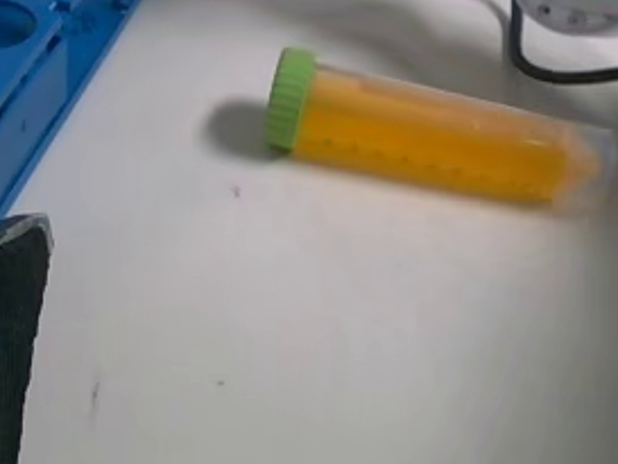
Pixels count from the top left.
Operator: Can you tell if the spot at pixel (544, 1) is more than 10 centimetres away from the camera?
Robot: Yes
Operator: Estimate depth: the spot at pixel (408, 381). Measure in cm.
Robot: 24.2 centimetres
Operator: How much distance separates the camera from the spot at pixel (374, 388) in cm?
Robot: 23.9 centimetres
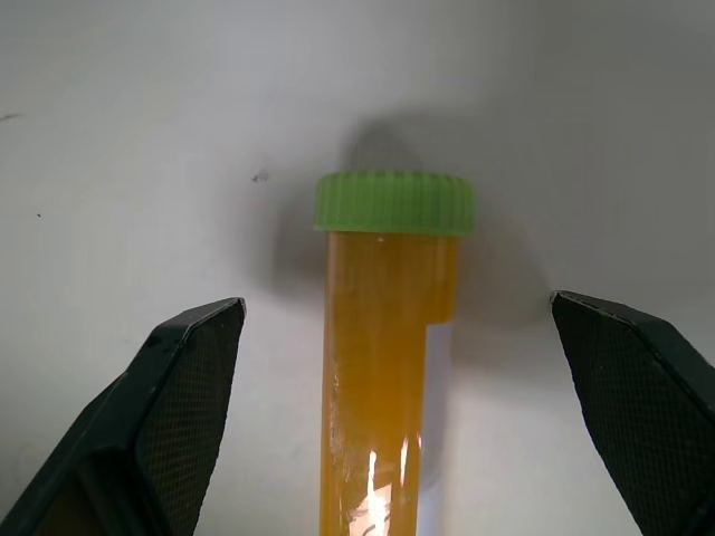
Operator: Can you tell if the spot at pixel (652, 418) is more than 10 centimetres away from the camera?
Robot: No
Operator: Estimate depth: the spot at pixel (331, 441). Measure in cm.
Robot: 9.6 centimetres
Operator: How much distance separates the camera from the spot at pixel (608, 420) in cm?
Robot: 7.7 centimetres
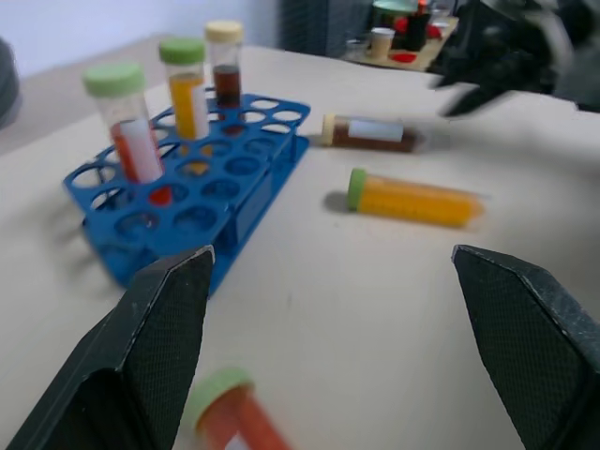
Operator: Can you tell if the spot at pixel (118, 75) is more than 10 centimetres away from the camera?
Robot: Yes
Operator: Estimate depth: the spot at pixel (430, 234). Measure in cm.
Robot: 29.6 centimetres
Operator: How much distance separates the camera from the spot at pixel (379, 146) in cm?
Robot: 39.9 centimetres
